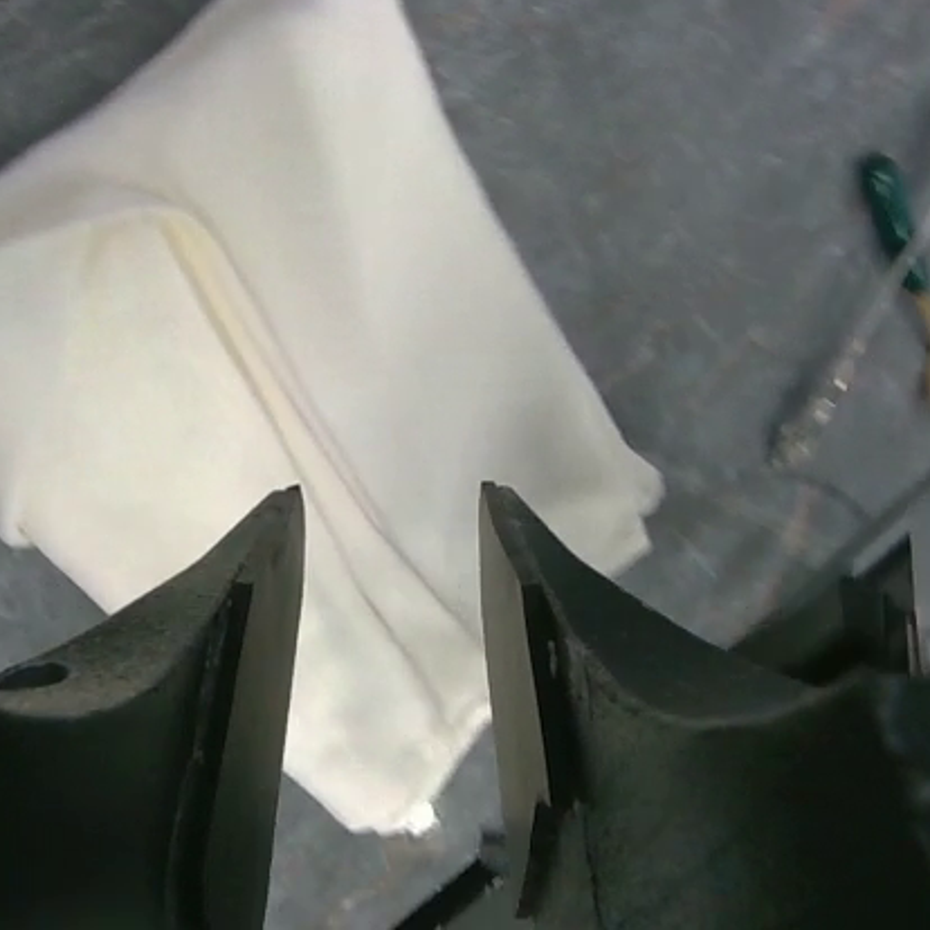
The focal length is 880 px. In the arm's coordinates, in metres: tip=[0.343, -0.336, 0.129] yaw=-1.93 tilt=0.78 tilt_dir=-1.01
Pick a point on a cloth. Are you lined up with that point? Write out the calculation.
Cloth: at (248, 284)
Spot straight below the gripper: (184, 367)
Offset right in the image ≈ 0.021 m
Offset up in the image ≈ 0.020 m
Image right, in the arm's axes = (cos(yaw), sin(yaw)) = (cos(-1.93), sin(-1.93)) = (-0.352, -0.936)
Image up, in the arm's axes = (-sin(yaw), cos(yaw)) = (0.936, -0.352)
Move = offset right · image right + offset up · image up = 0.021 · (-0.352, -0.936) + 0.020 · (0.936, -0.352) = (0.011, -0.027) m
Target = tip + move = (0.343, -0.336) + (0.011, -0.027) = (0.354, -0.363) m
Length of the move = √(0.011² + (-0.027)²) = 0.029 m
Lined up (within 0.02 m)? 0.029 ≥ 0.02, so no
